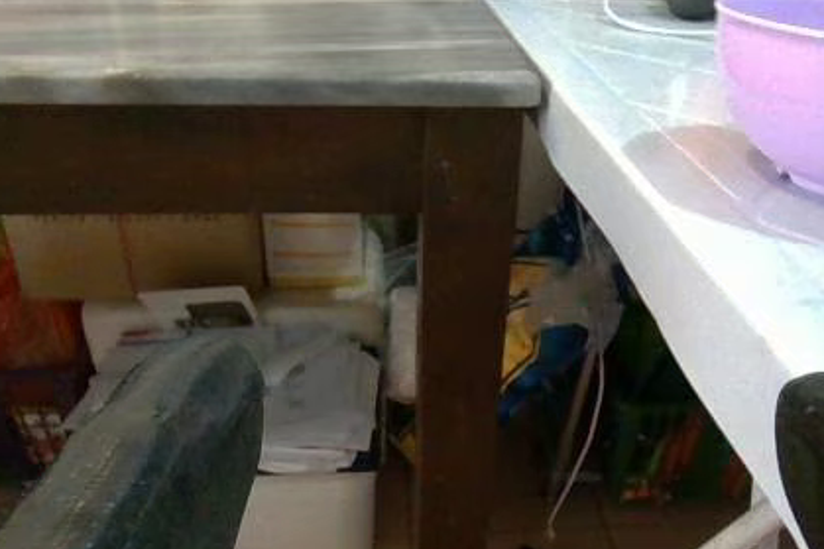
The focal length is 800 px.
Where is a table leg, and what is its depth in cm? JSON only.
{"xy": [469, 146], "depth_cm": 49.4}
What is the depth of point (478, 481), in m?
0.663
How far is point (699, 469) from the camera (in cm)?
106.7
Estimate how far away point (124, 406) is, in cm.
7.8
